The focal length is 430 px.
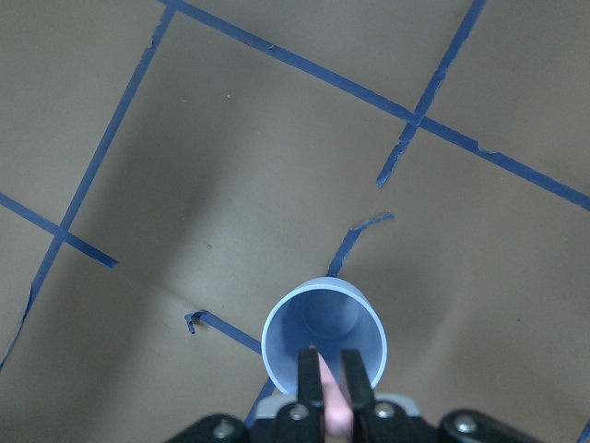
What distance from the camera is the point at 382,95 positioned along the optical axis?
1.193ft

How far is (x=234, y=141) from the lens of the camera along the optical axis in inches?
15.03

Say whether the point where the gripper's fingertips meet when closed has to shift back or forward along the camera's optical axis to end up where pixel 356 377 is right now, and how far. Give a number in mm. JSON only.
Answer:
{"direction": "back", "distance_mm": 24}

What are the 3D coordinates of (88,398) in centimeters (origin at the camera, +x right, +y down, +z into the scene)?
(-19.6, 16.7, 40.3)

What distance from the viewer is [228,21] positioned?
0.381 meters

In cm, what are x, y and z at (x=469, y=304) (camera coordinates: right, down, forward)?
(14.3, 6.8, 35.5)

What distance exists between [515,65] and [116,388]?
45.0 cm

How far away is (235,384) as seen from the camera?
38.3cm

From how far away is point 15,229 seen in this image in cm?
41.2

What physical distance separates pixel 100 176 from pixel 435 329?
1.084 feet

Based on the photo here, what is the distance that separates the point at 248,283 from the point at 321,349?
0.085 meters

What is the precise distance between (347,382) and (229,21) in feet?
1.131

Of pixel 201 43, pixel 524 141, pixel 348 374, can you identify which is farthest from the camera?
pixel 201 43

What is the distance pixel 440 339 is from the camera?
359mm

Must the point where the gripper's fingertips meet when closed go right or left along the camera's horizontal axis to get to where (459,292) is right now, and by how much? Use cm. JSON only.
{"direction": "right", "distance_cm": 12.3}

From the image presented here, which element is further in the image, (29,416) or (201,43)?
(29,416)

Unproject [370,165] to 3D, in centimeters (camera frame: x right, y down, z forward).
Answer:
(6.2, -4.8, 36.6)

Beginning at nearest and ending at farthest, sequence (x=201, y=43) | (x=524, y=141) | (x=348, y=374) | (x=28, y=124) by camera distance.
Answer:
(x=348, y=374) < (x=524, y=141) < (x=201, y=43) < (x=28, y=124)

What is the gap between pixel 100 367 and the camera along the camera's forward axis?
40.1cm

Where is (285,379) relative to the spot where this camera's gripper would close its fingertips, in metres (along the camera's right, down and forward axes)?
(-0.019, 0.046, 0.121)

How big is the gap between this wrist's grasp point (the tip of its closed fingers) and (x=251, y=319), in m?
0.229

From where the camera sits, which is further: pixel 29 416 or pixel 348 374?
pixel 29 416

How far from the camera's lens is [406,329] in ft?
1.190

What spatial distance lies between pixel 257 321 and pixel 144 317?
0.107 metres

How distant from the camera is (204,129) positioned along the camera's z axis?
0.386 m

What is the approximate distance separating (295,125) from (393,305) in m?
0.175

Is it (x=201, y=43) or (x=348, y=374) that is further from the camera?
(x=201, y=43)
